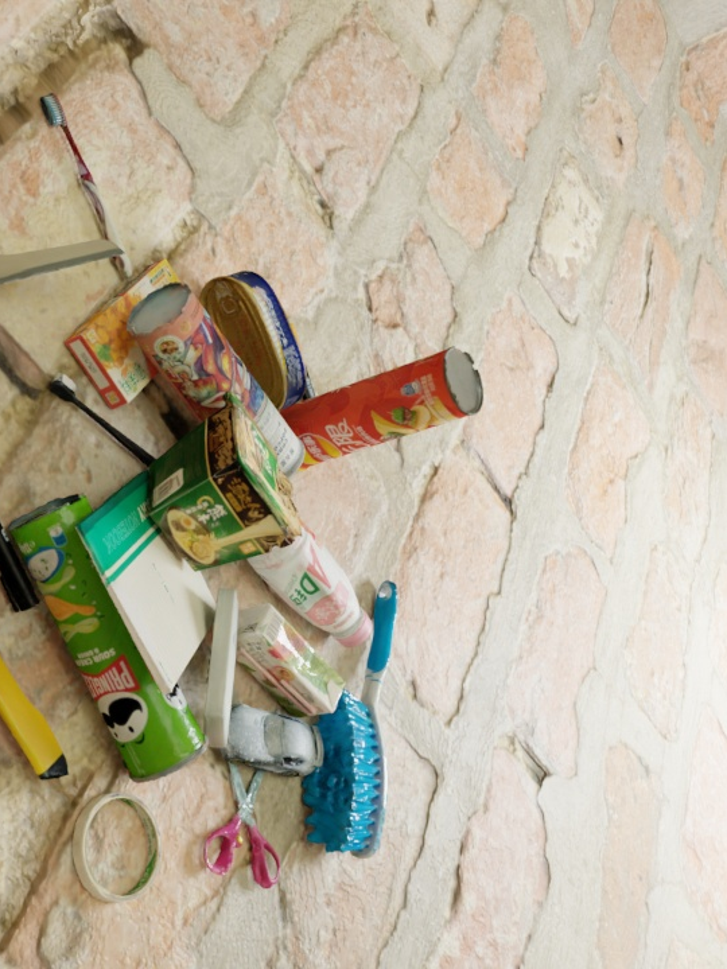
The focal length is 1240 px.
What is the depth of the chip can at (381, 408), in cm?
123.4
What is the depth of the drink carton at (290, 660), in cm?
116.4
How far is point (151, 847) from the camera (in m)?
0.99
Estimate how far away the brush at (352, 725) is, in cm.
123.8
